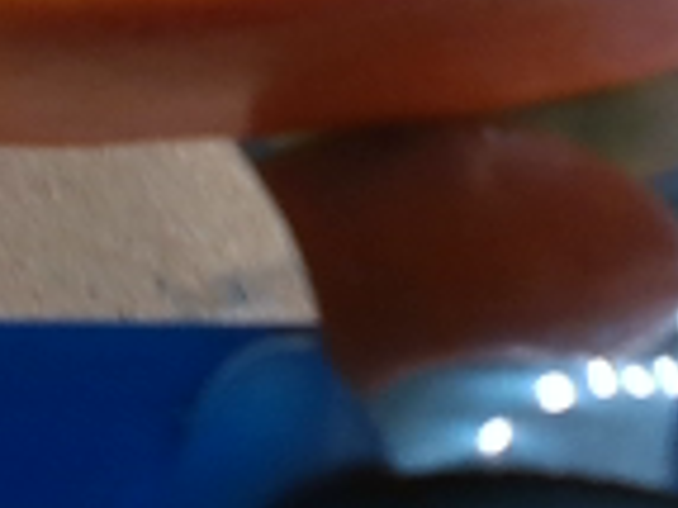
Along the viewing direction, how far away is the point at 87,187 in millimetres?

392

Find the distance between the point at 125,168 and the camera. In millimetres, please.

394

What distance separates the point at 201,197 from the camera in millimetres?

391

Camera distance of the point at 82,220 in millimetres?

389

